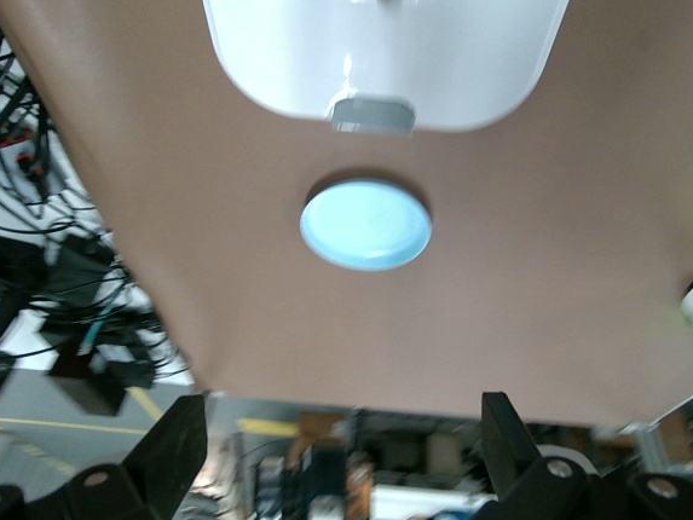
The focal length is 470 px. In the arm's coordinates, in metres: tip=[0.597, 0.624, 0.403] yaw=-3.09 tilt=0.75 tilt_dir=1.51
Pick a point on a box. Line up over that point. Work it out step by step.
Box: at (383, 24)
Where the gripper would land: (390, 47)
Offset right in the picture ~ -0.005 m
Offset up in the picture ~ 0.016 m
Picture right, in the arm's axes = (cos(yaw), sin(yaw)) = (cos(-3.09), sin(-3.09)) = (-0.999, -0.052)
Picture up, in the arm's axes = (-sin(yaw), cos(yaw)) = (0.052, -0.999)
Move = offset right * picture right + offset up * picture up = -0.005 * (-0.999, -0.052) + 0.016 * (0.052, -0.999) = (0.006, -0.016) m
New position = tip + move = (0.597, 0.624) + (0.006, -0.016) = (0.603, 0.608) m
Length of the move = sqrt(0.006**2 + (-0.016)**2) = 0.017 m
Lined up already (within 0.02 m)? 0.017 < 0.02, so yes
